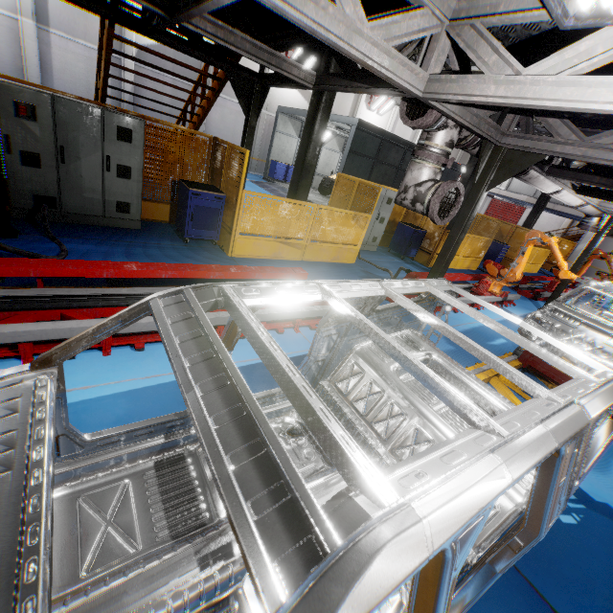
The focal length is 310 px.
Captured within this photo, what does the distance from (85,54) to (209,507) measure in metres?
21.8

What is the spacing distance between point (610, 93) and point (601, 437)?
237 centimetres

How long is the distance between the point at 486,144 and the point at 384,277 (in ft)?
16.0

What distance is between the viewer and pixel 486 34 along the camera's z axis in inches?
108

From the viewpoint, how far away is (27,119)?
510 centimetres

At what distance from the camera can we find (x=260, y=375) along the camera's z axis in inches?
150

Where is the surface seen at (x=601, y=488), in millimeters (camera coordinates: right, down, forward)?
(3649, 2242, 3785)

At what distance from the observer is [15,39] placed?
13.9 meters

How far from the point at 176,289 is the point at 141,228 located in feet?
21.5

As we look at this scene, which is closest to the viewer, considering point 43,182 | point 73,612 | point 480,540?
point 73,612

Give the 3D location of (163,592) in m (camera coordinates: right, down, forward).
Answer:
(-0.72, 1.43, 1.54)

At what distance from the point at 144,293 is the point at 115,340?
75cm

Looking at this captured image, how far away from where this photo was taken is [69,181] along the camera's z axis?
5.81 m

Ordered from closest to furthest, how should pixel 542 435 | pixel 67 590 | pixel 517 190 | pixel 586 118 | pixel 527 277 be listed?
pixel 542 435 < pixel 67 590 < pixel 586 118 < pixel 527 277 < pixel 517 190

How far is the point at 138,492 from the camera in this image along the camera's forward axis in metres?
2.01

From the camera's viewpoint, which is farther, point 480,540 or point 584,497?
point 584,497

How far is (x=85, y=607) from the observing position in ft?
4.64

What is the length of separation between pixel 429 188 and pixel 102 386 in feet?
14.9

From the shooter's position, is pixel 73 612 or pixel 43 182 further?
pixel 43 182

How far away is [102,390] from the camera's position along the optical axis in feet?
9.84

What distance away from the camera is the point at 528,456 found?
3.67 ft

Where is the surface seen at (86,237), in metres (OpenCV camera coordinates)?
(-4.18, -1.32, 5.83)

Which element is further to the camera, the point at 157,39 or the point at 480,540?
the point at 157,39
